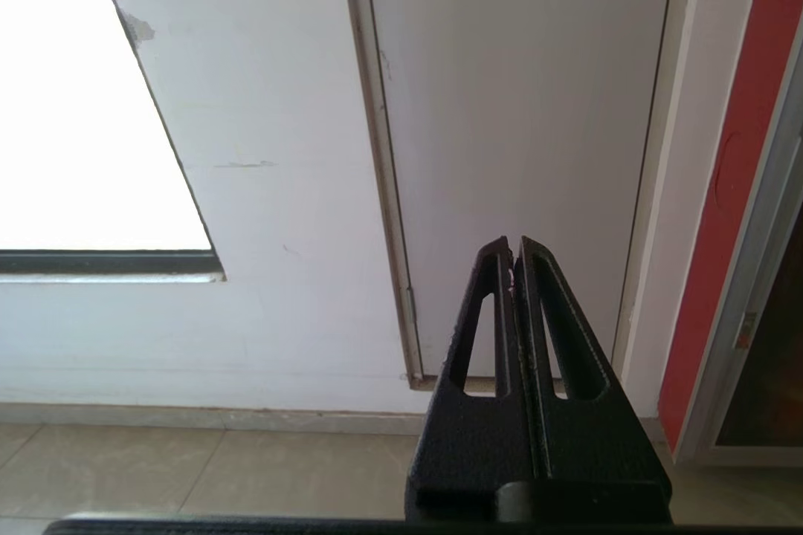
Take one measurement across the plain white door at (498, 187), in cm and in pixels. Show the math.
Physical size ≈ 50.5 cm
Edges: (398, 187), (638, 187)
Size in pixels = 638 − 398 = 240 px
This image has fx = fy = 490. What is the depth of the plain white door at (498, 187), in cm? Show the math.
Depth = focal length × physical size / size in pixels = 490 × 50.5 / 240 = 103.1 cm
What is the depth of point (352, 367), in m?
1.329
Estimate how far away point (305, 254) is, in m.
1.130
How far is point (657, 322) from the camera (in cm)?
114.6
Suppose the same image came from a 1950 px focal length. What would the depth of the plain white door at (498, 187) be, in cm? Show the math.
Depth = focal length × physical size / size in pixels = 1950 × 50.5 / 240 = 410.3 cm
